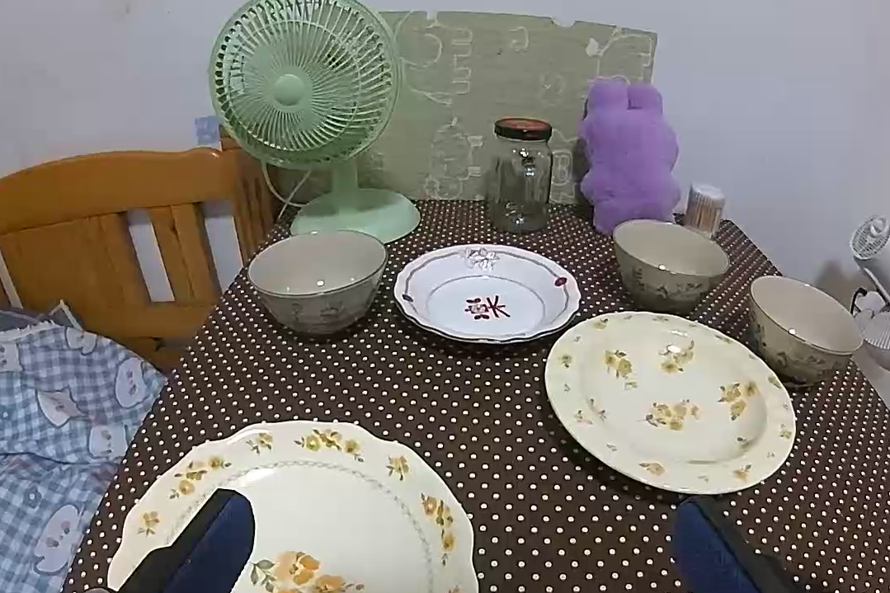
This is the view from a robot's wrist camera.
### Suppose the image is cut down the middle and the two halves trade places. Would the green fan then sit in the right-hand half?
yes

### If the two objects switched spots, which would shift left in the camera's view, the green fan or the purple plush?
the purple plush

